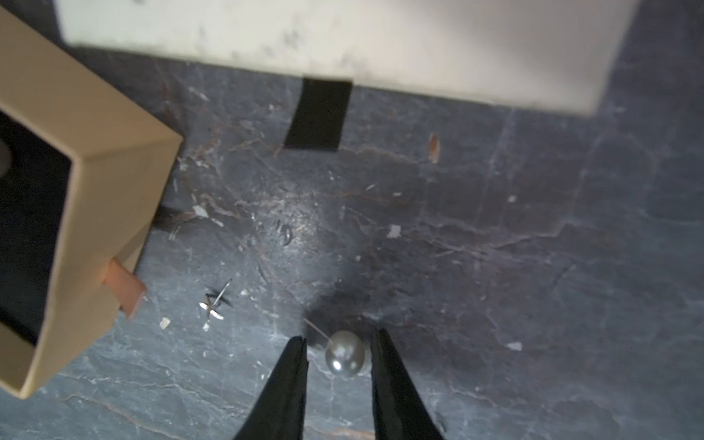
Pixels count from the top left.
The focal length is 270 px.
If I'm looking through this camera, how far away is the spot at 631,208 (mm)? It's about 74 millimetres away.
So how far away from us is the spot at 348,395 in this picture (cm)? 11.3 centimetres, roughly.
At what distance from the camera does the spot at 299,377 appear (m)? I'd estimate 0.082 metres.
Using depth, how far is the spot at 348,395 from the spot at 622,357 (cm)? Looks like 9.0 centimetres.
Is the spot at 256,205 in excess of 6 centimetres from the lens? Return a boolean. true
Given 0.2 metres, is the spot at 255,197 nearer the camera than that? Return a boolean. true
